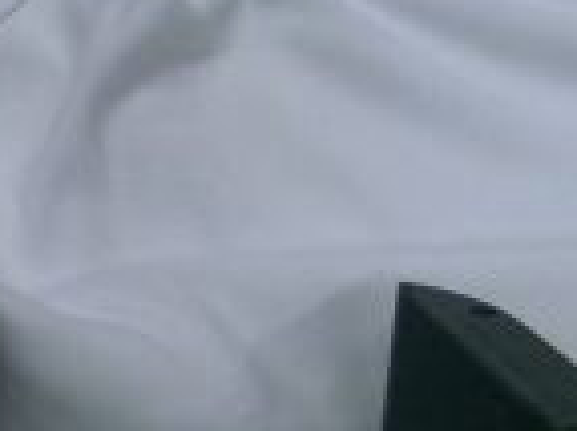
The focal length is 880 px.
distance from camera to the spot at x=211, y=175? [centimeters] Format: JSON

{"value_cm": 11.1}

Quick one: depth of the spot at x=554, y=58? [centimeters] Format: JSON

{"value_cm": 13.4}

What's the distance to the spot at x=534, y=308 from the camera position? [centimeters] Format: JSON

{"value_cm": 10.7}

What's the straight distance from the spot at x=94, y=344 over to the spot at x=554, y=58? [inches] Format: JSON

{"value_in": 3.1}

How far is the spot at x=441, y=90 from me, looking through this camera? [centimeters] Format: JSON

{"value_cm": 12.3}

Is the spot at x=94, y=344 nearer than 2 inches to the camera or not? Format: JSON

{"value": false}

